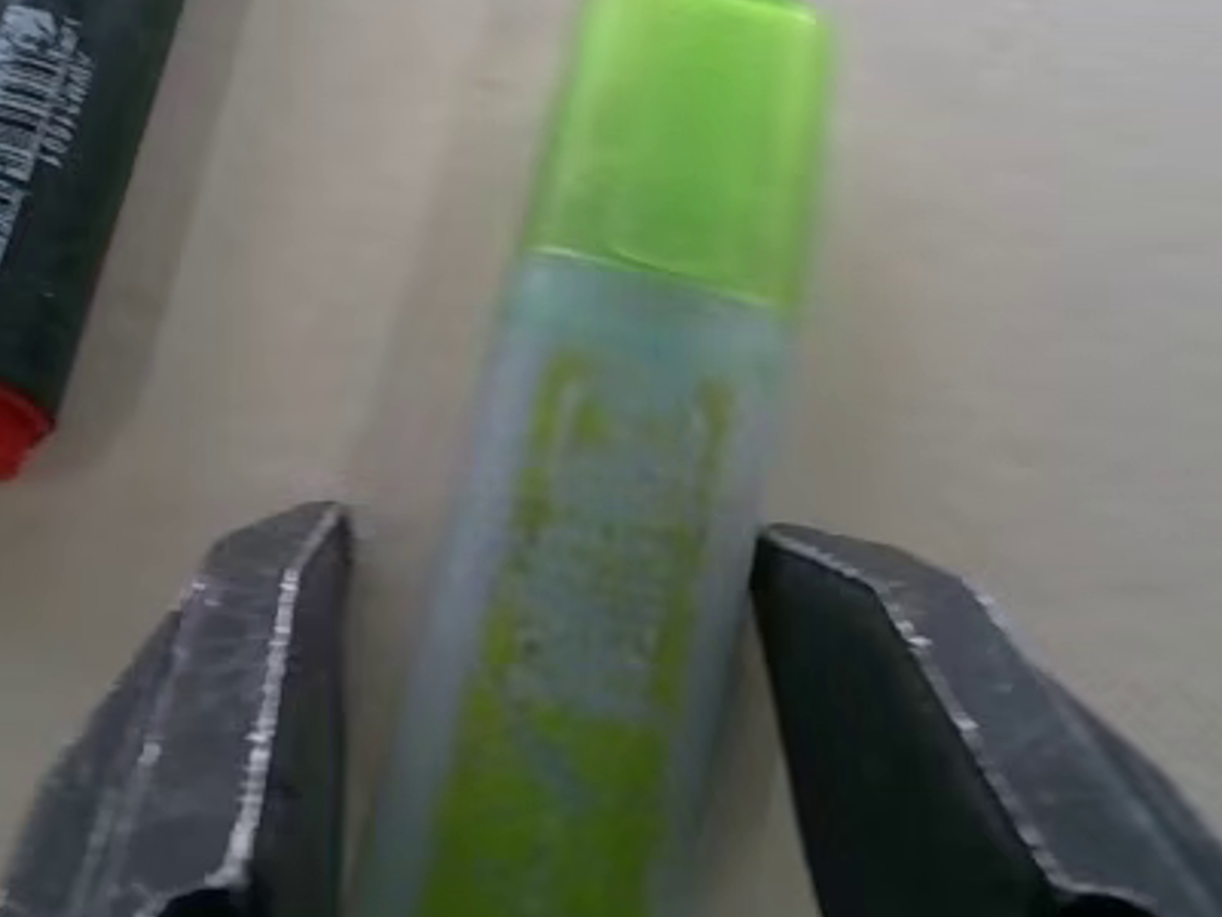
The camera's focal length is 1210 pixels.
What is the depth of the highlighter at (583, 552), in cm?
8.9
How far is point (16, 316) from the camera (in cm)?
9.4
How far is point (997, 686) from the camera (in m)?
0.070
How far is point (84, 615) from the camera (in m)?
0.095
